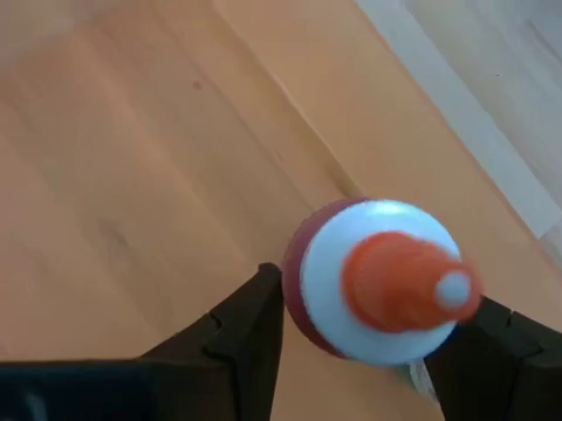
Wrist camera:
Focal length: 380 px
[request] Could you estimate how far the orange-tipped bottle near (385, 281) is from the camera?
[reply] approx. 6.1 cm
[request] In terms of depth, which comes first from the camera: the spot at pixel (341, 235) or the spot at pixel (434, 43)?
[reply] the spot at pixel (341, 235)
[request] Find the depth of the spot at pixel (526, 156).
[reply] approx. 17.5 cm
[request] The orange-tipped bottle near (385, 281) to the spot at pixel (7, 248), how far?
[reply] approx. 14.8 cm
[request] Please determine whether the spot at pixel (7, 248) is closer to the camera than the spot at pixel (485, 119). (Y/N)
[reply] Y
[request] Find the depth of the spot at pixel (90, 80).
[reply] approx. 16.1 cm
